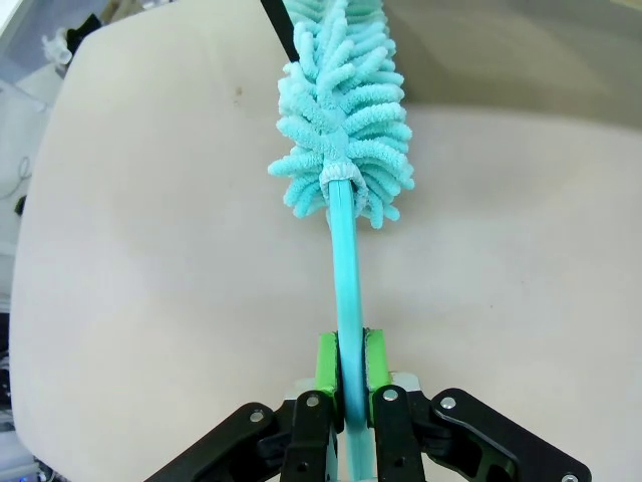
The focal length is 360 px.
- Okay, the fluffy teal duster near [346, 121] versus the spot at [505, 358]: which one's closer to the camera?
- The fluffy teal duster near [346, 121]
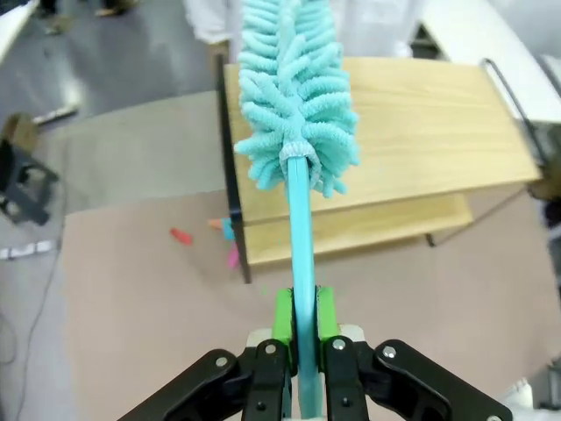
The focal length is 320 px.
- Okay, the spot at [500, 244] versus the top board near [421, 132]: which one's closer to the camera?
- The top board near [421, 132]
